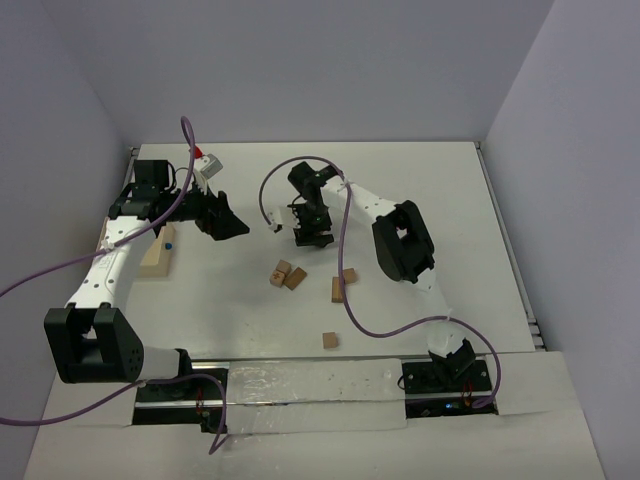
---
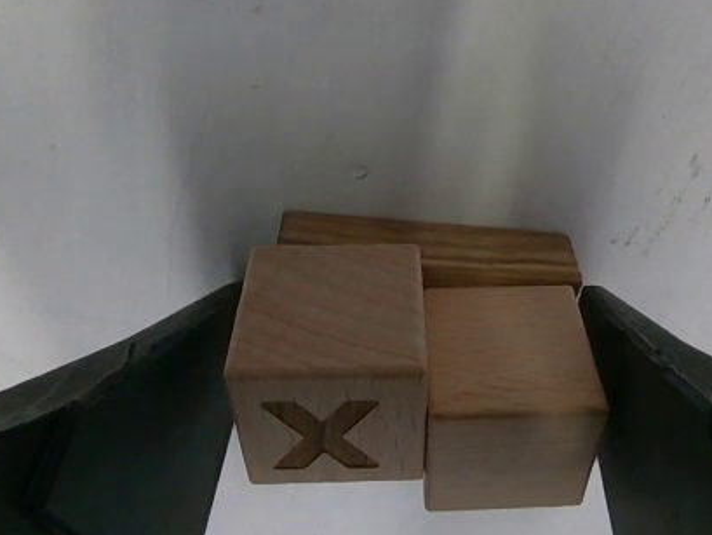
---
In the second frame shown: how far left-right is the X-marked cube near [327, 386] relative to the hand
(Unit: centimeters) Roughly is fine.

1 cm left

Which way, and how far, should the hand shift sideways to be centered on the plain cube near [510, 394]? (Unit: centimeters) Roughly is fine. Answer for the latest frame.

2 cm right

